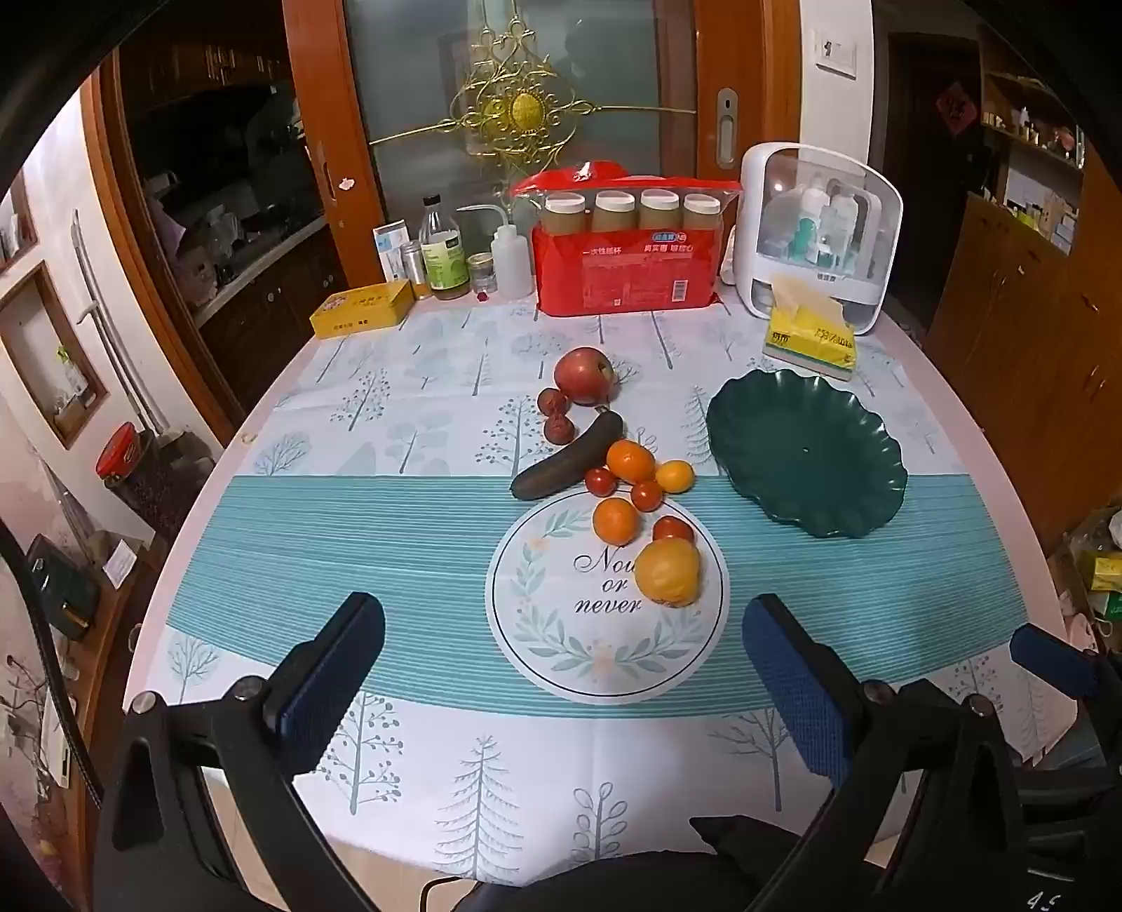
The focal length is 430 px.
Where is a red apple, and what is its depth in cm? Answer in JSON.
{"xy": [582, 374], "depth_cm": 45.4}
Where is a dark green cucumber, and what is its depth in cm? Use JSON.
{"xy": [566, 466], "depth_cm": 39.9}
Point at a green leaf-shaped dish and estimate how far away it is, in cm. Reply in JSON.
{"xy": [796, 445], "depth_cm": 42.0}
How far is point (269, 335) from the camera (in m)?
1.352
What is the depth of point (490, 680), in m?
0.299
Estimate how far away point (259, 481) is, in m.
0.459
